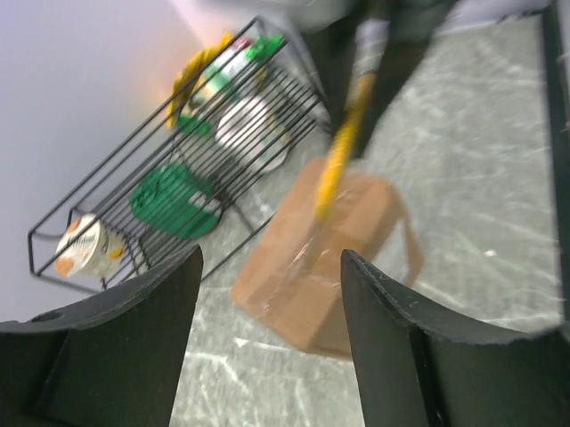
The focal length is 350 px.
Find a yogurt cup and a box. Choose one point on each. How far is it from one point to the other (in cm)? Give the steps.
Yogurt cup: pixel (93, 255), depth: about 48.1 cm
Box: pixel (296, 298), depth: about 30.9 cm
Gap across the image: about 27.6 cm
Depth gap = 48.1 - 30.9 = 17.2 cm
Total distance = sqrt(gap across the image^2 + depth gap^2) = sqrt(27.6^2 + 17.2^2) = 32.5 cm
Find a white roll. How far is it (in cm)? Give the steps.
Pixel: (248, 129)
Edge pixels: (228, 109), (282, 163)
Size in pixels = sqrt((282 - 228)^2 + (163 - 109)^2) = 76 px
Real size: about 13.3 cm
Depth = focal length * real size / size in pixels = 350 * 13.3 / 76 = 61.2 cm
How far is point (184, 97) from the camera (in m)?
0.72
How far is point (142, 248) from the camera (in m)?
0.71
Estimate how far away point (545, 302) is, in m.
0.42
